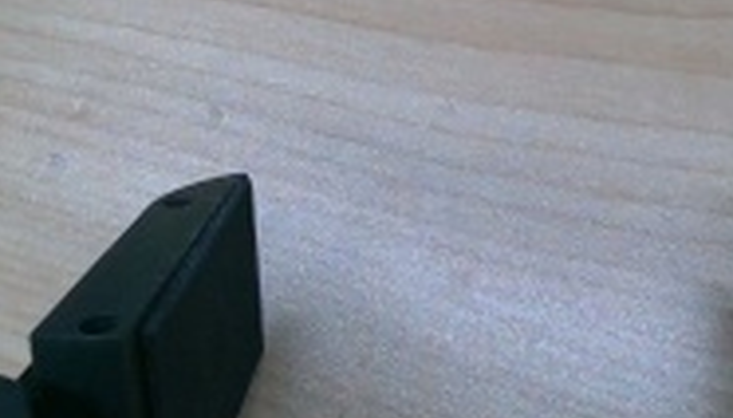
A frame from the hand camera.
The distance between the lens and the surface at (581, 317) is 0.108 m.
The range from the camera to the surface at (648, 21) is 0.130 m.
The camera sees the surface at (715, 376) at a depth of 0.103 m.
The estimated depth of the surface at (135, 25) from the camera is 0.136 m.
